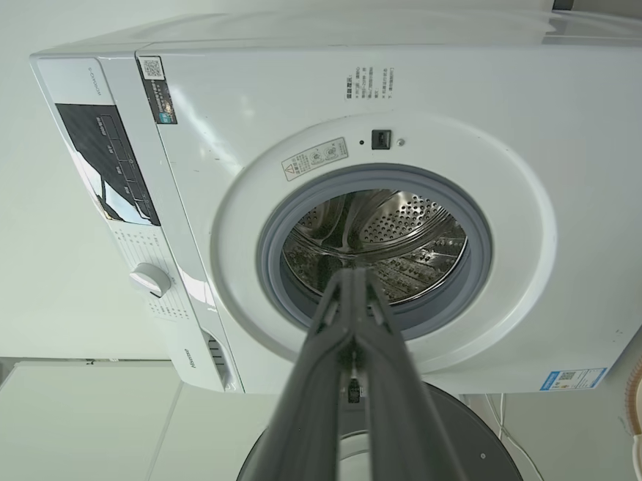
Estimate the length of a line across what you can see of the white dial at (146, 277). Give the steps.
Physical size ≈ 5.3 cm
Endpoints: (134, 271), (168, 288)
Apparent size = √((168 - 134)² + (288 - 271)²) = 38 px
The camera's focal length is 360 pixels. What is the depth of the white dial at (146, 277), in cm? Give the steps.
Depth = focal length × physical size / apparent size = 360 × 5.3 / 38 = 50.2 cm
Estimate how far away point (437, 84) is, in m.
0.361
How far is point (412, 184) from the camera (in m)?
0.446
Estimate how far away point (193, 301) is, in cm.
55.8
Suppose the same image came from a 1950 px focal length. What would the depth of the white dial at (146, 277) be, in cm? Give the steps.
Depth = focal length × physical size / apparent size = 1950 × 5.3 / 38 = 272.0 cm
